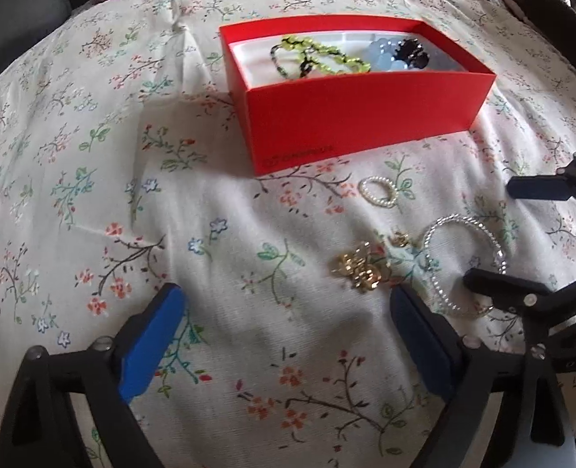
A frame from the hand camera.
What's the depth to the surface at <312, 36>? 15.6 cm
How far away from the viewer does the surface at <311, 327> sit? 11.6 cm
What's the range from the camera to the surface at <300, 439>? 9.0 cm
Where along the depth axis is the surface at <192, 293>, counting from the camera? 11.9 cm
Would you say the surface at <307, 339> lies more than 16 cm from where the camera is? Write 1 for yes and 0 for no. 0
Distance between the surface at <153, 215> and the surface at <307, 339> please 9.9 cm
